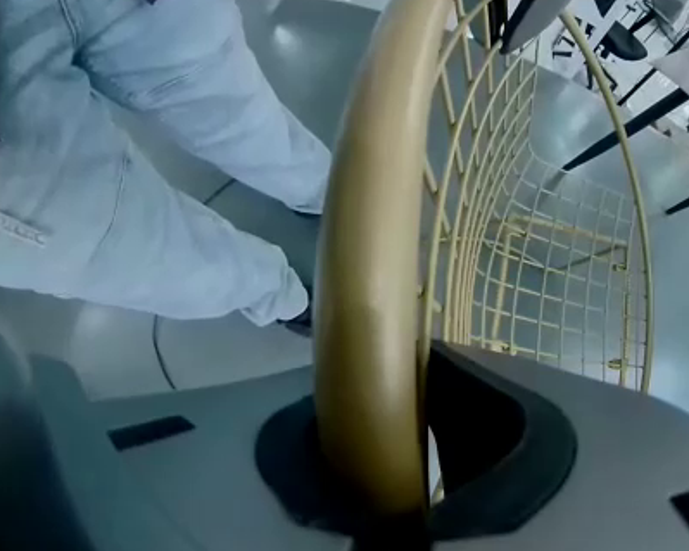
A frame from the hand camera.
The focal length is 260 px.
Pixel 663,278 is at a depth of 626 millimetres.
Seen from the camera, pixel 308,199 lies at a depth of 740 millimetres.
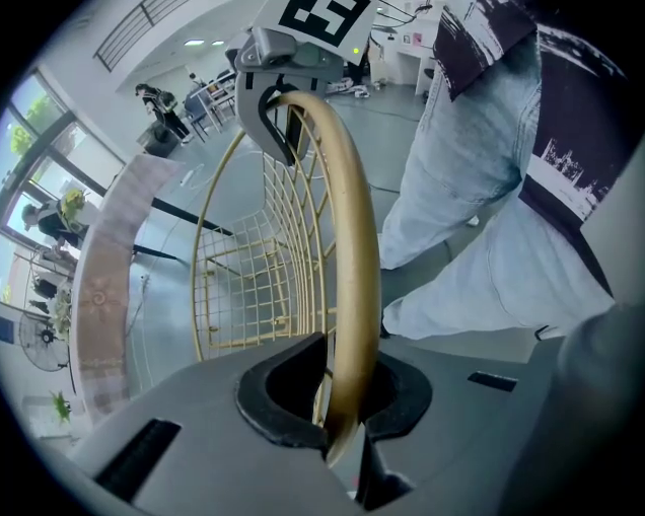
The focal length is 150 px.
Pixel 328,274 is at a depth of 842 millimetres.
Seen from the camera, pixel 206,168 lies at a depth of 1490 millimetres.
